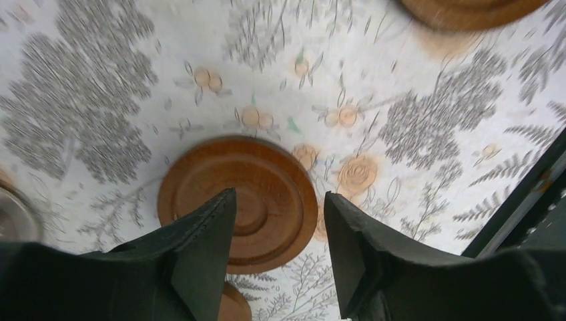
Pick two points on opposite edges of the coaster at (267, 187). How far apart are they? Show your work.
Physical span ≈ 10.8 cm
Edge pixels: (180, 156), (305, 246)
Span in the image = √((305 − 180)² + (246 − 156)²) = 154 px
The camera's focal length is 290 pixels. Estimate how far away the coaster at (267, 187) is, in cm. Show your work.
Depth = focal length × physical span ÷ span in the image = 290 × 10.8 ÷ 154 = 20.3 cm
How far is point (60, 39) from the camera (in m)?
0.158
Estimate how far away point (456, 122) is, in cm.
18.4
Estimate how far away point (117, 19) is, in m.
0.154
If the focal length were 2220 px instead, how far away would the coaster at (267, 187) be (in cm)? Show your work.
Depth = focal length × physical span ÷ span in the image = 2220 × 10.8 ÷ 154 = 155.7 cm
